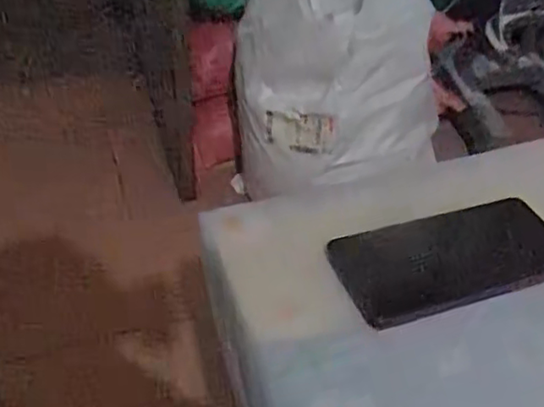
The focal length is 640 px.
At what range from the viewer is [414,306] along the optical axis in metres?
0.40

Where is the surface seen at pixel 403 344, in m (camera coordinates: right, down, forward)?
(0.080, 0.086, 0.386)

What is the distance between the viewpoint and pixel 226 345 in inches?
14.35

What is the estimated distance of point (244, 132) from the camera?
41.79 inches

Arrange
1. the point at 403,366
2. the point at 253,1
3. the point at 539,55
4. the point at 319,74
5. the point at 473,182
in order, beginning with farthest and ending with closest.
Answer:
the point at 539,55
the point at 253,1
the point at 319,74
the point at 473,182
the point at 403,366

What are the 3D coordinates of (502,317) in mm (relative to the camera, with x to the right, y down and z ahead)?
(148, 74, 404)

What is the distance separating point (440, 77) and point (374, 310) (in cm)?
110.5

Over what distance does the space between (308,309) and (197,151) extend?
0.83 metres

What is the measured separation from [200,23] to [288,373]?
0.90 meters

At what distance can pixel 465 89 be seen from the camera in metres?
1.44

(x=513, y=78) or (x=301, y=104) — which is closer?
(x=301, y=104)

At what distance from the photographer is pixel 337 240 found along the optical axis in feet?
1.45

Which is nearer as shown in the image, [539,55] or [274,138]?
[274,138]

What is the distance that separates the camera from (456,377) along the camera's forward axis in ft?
1.23

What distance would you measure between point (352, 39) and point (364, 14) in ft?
0.52

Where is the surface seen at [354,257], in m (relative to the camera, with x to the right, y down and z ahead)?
(0.056, 0.037, 0.427)

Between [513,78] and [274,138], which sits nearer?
[274,138]

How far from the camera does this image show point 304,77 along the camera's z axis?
95.8 cm

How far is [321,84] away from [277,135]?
0.12 meters

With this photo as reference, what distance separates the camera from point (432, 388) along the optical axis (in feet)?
1.21

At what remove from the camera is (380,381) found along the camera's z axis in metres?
0.37

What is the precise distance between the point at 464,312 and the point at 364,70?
638mm

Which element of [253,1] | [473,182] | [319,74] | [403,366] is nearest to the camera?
[403,366]
